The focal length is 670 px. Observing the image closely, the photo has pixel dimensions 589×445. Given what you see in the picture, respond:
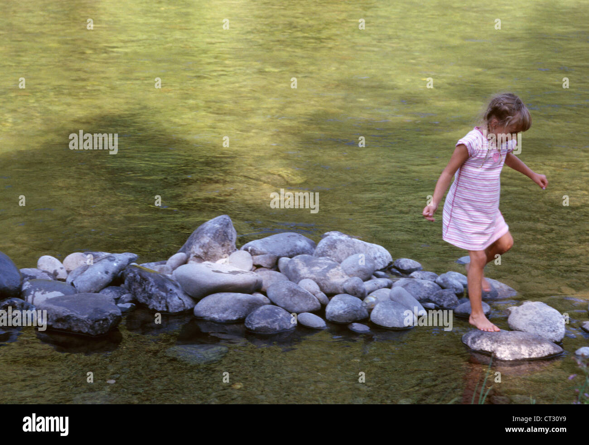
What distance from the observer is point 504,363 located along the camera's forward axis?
11.1 ft

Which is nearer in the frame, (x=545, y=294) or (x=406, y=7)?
(x=545, y=294)

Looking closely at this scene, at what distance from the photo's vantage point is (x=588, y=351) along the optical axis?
3.39m

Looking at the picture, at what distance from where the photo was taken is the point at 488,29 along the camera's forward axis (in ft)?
43.9

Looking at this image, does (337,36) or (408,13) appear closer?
(337,36)

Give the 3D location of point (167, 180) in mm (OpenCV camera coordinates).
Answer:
(-1119, -371, 5918)

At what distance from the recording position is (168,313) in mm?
3848

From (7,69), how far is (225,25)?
4901mm

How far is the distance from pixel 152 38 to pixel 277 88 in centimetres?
417

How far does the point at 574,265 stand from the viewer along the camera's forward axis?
14.4 feet

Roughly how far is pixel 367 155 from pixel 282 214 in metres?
1.71

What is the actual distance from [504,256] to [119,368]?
8.75 ft

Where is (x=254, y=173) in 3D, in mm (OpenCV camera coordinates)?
(-360, -448, 6098)

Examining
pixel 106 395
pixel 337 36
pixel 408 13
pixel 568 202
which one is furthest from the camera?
pixel 408 13

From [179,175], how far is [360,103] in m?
3.19

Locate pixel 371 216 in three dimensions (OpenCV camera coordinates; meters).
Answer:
(0.59, -0.05, 5.20)

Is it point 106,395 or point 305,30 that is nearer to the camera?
point 106,395

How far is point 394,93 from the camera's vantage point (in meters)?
8.91

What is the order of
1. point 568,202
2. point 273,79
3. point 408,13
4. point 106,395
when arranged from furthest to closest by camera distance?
point 408,13 > point 273,79 > point 568,202 > point 106,395

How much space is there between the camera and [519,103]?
3514mm

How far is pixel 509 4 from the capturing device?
1653 centimetres

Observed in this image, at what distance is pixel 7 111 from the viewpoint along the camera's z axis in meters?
7.82

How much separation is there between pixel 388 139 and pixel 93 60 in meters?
5.50
